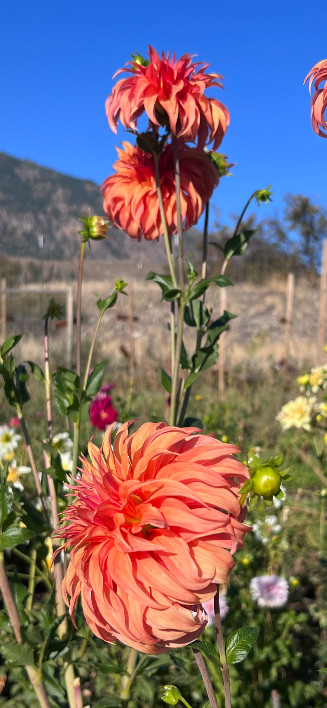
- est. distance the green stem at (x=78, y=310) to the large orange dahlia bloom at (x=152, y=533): 0.42 m.
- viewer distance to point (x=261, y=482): 0.54 m.
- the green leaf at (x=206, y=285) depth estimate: 0.81 m.
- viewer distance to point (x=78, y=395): 0.83 m.
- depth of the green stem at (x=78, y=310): 0.88 m.
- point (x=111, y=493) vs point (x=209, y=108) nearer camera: Point (x=111, y=493).
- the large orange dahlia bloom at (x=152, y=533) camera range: 0.55 m.
